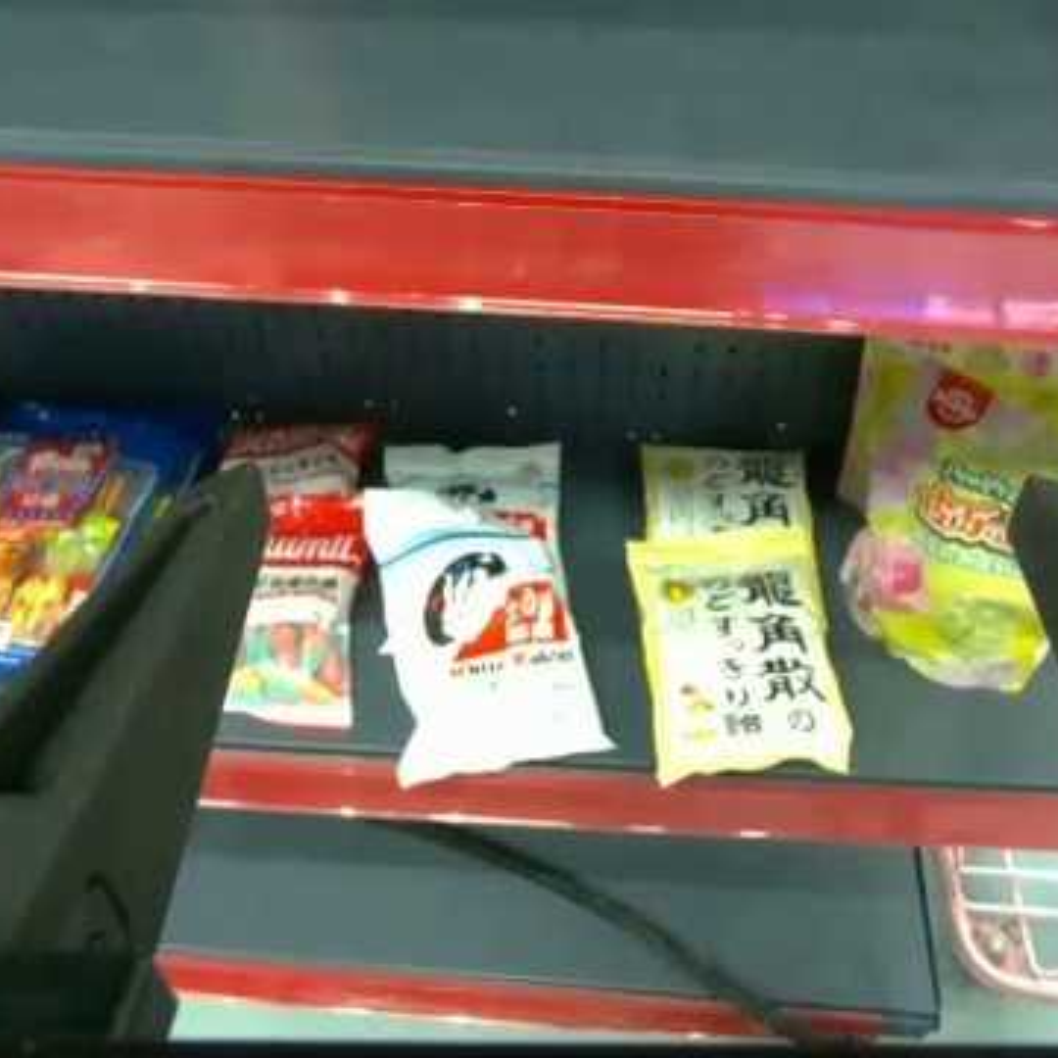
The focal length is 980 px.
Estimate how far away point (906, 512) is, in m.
0.600
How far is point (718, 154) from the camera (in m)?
0.308
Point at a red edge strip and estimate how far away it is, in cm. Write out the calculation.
Pixel: (371, 239)
Edges: (572, 316), (579, 199)
Size in pixels = √((579 − 572)² + (316 − 199)²) = 117 px
True size ≈ 3.6 cm
Distance = focal length × true size / size in pixels = 980 × 3.6 / 117 = 30.2 cm
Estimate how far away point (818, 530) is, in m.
0.719
